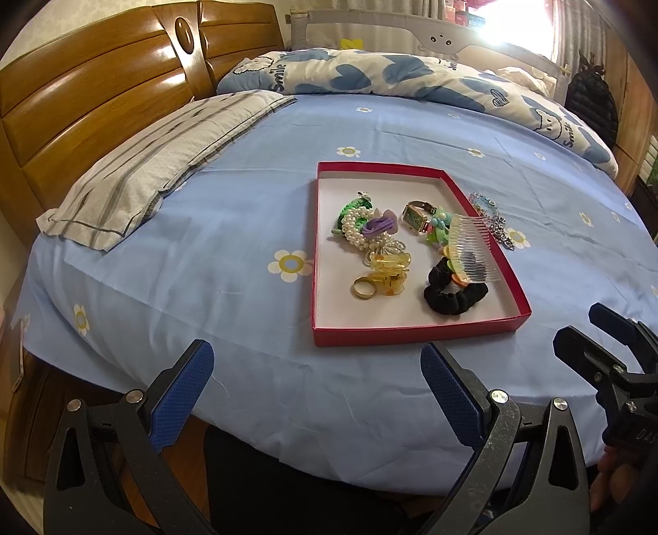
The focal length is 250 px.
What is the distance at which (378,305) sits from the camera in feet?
0.750

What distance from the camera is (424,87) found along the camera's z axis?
696 millimetres

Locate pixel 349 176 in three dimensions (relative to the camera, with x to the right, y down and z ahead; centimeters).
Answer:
(5.1, -15.1, 38.3)

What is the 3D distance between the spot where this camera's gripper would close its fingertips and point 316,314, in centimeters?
8.5

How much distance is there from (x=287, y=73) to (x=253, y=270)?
86.0 cm

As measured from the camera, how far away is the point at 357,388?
18.2cm

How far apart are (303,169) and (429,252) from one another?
0.255m

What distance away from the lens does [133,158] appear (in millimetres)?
387

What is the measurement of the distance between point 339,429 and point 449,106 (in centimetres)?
102.4

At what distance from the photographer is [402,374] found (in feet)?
0.603

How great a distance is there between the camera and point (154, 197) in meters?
0.350

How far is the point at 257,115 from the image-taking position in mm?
601

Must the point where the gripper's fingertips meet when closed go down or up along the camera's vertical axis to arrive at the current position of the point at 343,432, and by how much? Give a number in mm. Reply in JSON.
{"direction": "down", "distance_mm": 90}

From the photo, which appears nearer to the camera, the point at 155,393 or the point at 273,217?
the point at 155,393

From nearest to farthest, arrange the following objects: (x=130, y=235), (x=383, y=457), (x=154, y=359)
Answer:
(x=383, y=457), (x=154, y=359), (x=130, y=235)

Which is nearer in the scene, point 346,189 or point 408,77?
point 346,189

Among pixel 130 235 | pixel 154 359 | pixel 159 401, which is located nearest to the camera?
pixel 159 401

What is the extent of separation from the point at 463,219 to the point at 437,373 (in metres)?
0.218

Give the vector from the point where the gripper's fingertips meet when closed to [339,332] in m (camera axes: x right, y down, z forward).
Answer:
(0.016, 0.010, 0.054)

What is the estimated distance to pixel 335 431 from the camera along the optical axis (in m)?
0.169

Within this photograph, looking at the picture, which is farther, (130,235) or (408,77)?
(408,77)

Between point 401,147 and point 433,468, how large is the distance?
0.540 meters

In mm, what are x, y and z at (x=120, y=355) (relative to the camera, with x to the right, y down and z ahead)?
(-225, 95, 213)

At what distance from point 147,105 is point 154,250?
70.7 centimetres

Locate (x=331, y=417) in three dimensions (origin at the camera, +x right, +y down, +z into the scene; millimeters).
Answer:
(11, 113, 174)

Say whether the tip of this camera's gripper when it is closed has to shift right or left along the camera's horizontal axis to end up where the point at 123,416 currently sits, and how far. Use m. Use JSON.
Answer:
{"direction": "left", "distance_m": 0.060}

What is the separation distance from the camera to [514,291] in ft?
0.681
